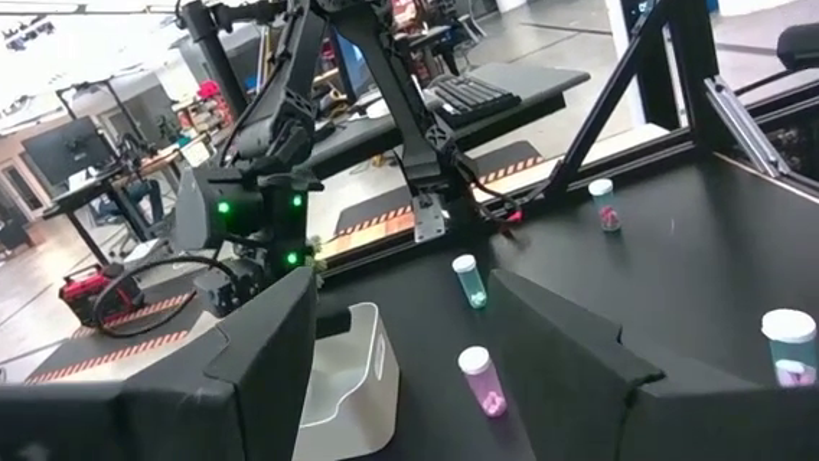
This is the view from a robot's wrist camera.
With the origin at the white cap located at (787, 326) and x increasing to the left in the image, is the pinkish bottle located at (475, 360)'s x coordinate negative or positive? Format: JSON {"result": "positive"}
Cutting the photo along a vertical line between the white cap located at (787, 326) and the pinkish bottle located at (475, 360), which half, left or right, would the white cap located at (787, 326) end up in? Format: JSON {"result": "right"}
